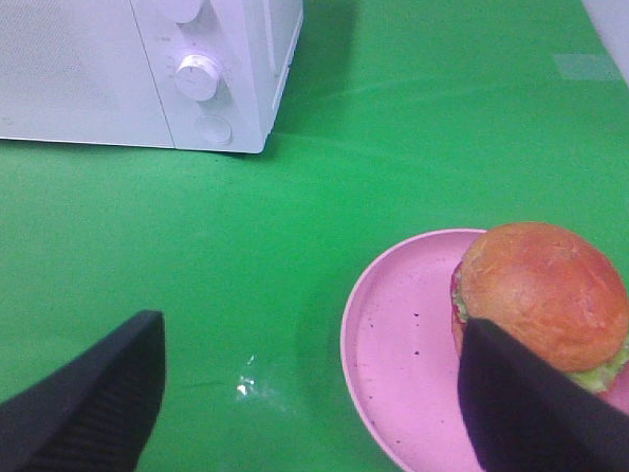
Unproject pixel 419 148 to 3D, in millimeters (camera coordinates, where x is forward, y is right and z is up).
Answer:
(542, 108, 90)

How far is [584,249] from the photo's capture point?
1.047 ft

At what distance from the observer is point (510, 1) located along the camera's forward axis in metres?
0.738

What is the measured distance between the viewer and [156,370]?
113 millimetres

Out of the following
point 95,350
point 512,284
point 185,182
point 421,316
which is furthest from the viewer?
point 185,182

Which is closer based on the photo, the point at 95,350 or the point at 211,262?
the point at 95,350

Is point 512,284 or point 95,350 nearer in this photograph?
point 95,350

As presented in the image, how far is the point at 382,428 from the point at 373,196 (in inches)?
8.55

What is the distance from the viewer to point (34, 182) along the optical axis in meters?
0.526

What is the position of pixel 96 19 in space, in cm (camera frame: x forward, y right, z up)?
(43.5, -18.0, 17.9)

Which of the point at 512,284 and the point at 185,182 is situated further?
the point at 185,182

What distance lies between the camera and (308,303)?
425 mm

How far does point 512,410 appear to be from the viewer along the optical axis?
98mm

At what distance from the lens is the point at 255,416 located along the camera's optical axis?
1.209ft

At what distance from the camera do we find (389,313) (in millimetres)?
410

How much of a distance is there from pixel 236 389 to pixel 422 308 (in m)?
0.152

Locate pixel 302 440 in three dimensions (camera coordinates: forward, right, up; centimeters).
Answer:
(35.7, -0.8, -13.5)

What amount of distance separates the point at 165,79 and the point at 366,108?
22.4 cm

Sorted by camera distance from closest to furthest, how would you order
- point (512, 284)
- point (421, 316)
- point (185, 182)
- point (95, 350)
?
point (95, 350)
point (512, 284)
point (421, 316)
point (185, 182)

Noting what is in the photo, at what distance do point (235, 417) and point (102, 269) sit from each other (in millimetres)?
179

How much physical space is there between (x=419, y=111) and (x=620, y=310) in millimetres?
339

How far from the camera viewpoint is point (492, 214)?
0.481m

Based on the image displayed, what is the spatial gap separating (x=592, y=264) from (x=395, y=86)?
1.202 ft
